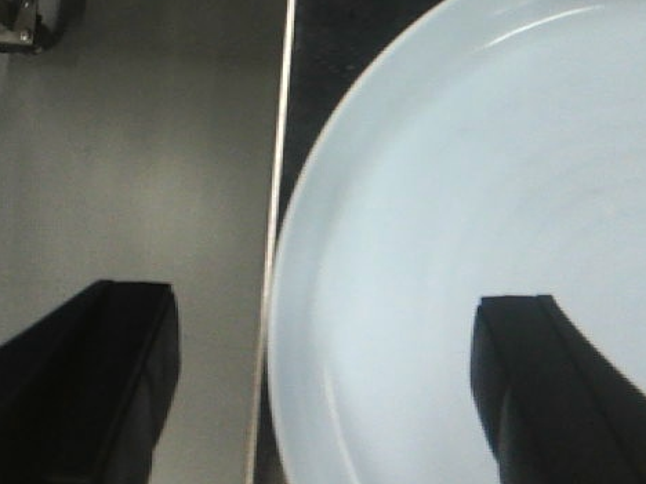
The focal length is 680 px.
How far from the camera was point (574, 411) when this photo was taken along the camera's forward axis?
89mm

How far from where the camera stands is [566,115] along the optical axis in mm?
179

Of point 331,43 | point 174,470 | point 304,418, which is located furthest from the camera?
point 174,470

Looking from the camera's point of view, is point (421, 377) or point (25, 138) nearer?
point (421, 377)

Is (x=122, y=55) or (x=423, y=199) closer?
(x=423, y=199)

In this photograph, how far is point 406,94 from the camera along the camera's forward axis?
0.563 feet

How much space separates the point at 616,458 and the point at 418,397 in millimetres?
95

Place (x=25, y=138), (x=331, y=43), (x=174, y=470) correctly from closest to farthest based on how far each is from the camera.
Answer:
(x=331, y=43) → (x=174, y=470) → (x=25, y=138)

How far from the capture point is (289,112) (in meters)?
0.183

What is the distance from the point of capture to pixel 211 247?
1.033 m

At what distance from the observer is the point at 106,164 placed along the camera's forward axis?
104.2 centimetres

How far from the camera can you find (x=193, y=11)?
1055mm

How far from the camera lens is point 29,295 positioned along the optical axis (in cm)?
103.3

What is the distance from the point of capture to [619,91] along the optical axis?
179mm

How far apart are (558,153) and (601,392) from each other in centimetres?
10.0

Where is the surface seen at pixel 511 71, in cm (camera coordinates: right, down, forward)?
(5.0, -4.5, 17.8)

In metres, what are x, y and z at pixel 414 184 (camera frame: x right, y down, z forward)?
(0.024, -0.015, 0.177)

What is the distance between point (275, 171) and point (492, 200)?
0.057 m

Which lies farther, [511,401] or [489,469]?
[489,469]

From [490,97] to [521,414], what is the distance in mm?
108

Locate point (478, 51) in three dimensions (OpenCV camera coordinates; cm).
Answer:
(4.1, -5.0, 17.6)

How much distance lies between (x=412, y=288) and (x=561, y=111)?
6.1cm

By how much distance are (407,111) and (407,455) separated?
0.085m
